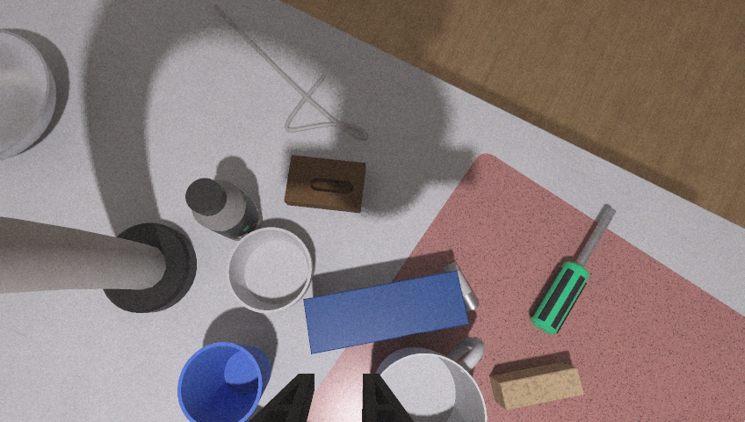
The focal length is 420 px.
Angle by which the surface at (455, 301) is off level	0°
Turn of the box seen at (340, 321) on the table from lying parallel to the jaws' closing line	10°
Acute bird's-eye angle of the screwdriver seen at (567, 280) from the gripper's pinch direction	55°
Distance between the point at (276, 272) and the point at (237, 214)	8.6 cm
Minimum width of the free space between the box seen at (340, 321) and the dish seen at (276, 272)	0.7 cm
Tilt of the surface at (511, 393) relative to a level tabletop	0°
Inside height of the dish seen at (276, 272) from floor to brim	3.2 cm
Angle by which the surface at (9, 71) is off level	34°
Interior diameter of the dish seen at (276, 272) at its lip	7.7 cm
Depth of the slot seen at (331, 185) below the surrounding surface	1.3 cm
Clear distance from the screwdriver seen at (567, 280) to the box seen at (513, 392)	2.9 cm
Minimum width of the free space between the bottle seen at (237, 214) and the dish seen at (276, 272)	0.5 cm
